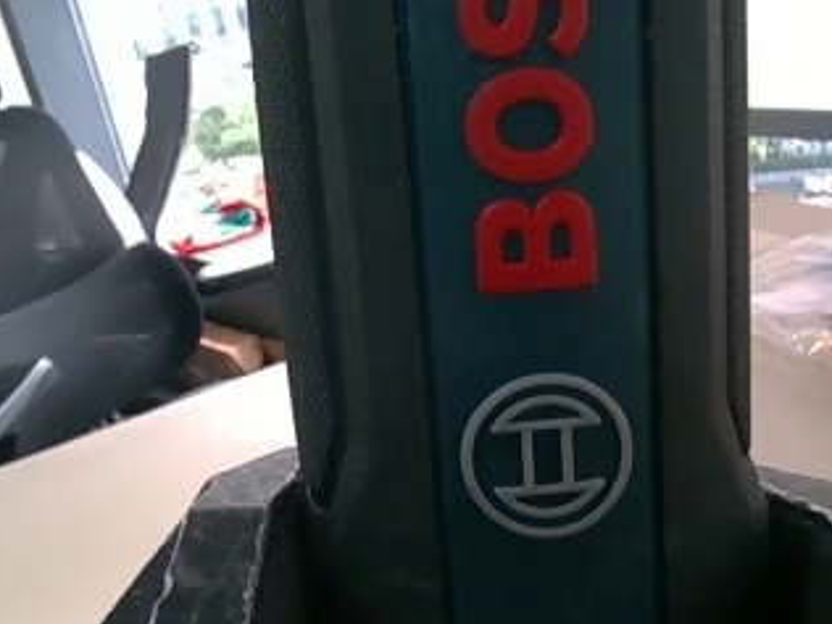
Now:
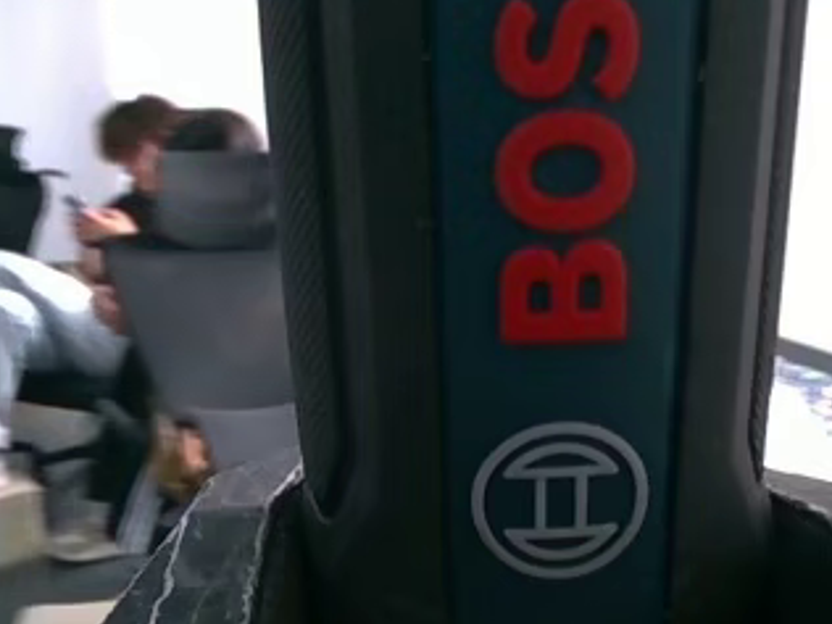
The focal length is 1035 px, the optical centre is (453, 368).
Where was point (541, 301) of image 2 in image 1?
moved
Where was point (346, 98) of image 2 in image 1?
on the gripper
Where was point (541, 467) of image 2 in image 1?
moved
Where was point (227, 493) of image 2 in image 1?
on the gripper
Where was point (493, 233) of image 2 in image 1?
moved
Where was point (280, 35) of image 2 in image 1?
on the gripper
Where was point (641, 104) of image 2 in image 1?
on the gripper
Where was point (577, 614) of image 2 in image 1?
on the gripper
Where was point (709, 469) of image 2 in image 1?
on the gripper
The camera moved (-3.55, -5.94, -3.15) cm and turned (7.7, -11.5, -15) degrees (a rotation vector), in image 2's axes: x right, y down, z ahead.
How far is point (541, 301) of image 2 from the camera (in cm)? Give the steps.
In image 1: it moved, so can't triangulate
Depth ≈ 6.3 cm
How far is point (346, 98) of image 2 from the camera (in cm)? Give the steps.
In image 1: it moves with the camera, so can't triangulate
Depth ≈ 6.1 cm
